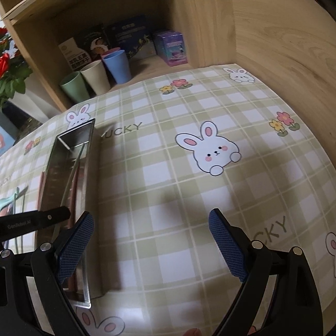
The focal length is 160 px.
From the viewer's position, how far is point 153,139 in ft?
0.84

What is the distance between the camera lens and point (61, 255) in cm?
5.8

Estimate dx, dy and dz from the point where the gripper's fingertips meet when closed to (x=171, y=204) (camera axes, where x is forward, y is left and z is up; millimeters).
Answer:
(66, -18, -6)

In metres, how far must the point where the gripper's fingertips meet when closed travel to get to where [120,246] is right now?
0.08

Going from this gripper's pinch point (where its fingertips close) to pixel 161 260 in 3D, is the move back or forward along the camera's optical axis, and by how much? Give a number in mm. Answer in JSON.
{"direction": "forward", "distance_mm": 30}

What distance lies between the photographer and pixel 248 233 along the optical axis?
0.16 m

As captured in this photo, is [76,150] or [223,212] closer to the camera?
[223,212]

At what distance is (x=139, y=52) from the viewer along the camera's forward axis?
0.53 metres

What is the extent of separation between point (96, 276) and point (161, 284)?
0.249ft

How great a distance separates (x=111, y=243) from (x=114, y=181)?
0.09 m

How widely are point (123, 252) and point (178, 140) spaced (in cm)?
17.8

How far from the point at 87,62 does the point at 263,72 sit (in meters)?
0.57

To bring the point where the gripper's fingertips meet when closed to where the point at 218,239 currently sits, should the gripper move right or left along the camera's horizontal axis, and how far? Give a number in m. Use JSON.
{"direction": "right", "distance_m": 0.048}

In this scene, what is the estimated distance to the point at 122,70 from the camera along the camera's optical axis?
0.41m

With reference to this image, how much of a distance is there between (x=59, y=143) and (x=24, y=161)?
201mm

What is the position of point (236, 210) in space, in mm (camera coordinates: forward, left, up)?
(176, -84, -50)

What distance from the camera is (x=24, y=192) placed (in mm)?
249

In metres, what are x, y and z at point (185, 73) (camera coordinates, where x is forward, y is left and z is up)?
(0.376, -0.055, 0.253)

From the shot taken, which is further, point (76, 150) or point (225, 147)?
point (76, 150)

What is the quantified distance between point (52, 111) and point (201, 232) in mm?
528

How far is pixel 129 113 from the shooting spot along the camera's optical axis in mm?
311

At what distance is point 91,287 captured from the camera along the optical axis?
12.3cm

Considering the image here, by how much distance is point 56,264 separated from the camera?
0.05m

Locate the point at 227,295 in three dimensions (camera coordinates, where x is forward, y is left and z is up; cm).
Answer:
(12.4, -6.9, -13.7)

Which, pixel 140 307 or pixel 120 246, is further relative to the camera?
pixel 120 246

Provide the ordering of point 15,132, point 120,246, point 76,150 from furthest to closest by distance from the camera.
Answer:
point 15,132 → point 76,150 → point 120,246

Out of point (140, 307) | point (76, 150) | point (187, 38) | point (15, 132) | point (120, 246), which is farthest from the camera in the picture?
point (15, 132)
